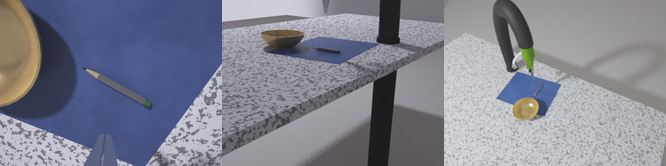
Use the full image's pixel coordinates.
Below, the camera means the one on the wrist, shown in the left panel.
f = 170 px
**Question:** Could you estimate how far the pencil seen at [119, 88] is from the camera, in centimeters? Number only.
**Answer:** 23.0

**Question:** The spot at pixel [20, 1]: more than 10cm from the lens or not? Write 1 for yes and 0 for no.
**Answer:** 1

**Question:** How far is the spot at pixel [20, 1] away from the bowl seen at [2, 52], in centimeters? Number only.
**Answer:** 9.2

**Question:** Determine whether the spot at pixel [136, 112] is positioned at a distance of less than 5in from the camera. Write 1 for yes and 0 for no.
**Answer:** 0

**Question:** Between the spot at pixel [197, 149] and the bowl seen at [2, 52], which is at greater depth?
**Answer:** spot at pixel [197, 149]

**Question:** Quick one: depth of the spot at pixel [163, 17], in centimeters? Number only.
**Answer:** 20.3

